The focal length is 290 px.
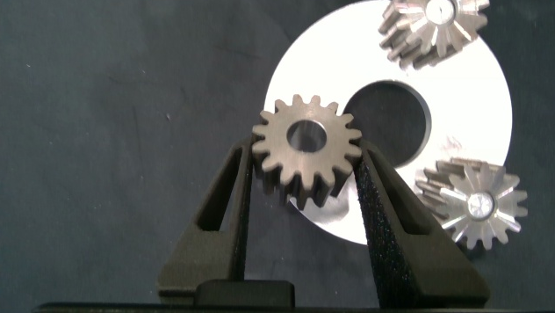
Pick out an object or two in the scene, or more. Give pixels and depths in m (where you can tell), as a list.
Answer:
- silver-grey planetary gear (306, 149)
- white disc (476, 112): 0.158 m

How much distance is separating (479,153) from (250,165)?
0.442ft

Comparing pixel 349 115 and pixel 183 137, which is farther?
pixel 183 137

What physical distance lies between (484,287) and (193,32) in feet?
0.577

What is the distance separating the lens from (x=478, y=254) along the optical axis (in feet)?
0.566

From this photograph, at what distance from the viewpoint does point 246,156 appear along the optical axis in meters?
0.102

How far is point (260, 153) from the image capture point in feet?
0.345

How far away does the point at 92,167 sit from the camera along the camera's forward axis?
0.580 ft

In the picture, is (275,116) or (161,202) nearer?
(275,116)

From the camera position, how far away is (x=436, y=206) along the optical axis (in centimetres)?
14.1

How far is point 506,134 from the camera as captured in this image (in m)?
0.158

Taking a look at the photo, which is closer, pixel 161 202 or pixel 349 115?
pixel 349 115

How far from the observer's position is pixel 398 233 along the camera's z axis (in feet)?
0.251

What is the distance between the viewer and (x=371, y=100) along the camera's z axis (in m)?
0.166

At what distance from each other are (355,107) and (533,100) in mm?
102

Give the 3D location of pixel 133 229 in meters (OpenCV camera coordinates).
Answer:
(-0.091, 0.046, 0.179)

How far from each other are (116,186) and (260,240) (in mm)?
96

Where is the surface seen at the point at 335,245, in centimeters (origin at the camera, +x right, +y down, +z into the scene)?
(3.6, 5.5, 17.6)
